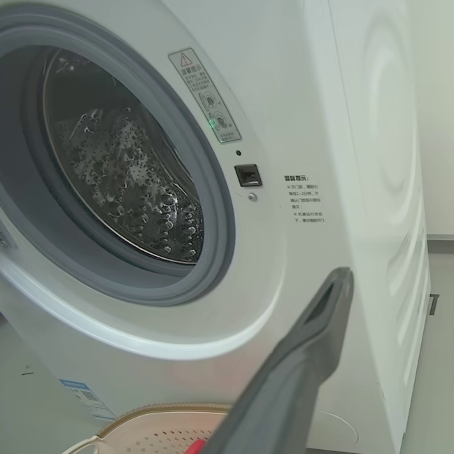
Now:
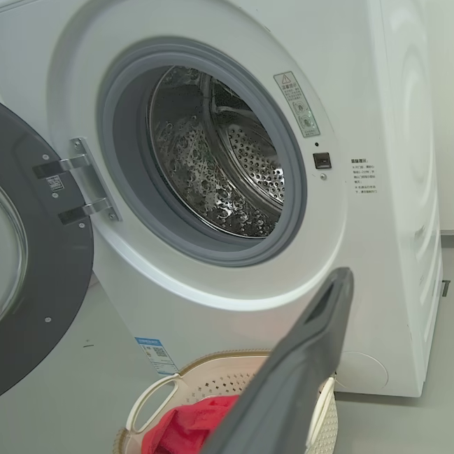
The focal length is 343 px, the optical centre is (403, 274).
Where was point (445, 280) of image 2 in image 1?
[433, 295]
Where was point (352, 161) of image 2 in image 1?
[287, 179]
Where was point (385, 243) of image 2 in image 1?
hidden
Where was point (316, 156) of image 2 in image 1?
[240, 169]
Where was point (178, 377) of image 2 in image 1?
[98, 439]
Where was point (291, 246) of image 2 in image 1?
[223, 283]
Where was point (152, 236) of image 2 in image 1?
[54, 267]
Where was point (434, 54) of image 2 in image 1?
[419, 31]
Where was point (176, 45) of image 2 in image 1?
[37, 19]
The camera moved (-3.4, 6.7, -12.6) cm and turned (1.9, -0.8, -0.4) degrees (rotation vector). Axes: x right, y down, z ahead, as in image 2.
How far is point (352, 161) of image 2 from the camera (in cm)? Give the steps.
Same point in image 1: (287, 179)
Lens distortion: small
Corrected for the turn = (287, 179) rotated by (-1.9, 0.8, 0.4) degrees = (294, 191)
Disparity in x = 294 − 352 = -58 px
Pixels from centre = 294 − 403 = -109 px
Depth = (focal length × move right − pixels from centre × move ahead) ÷ disparity = (343 × (-3.4) − (-109) × (-12.6)) ÷ (-58) = (-1166.2 − 1373.4) ÷ (-58) = -2539.6 ÷ (-58) = 43.8 cm
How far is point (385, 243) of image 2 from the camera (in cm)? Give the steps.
Same point in image 1: hidden, so can't triangulate
Depth ≈ 48.4 cm
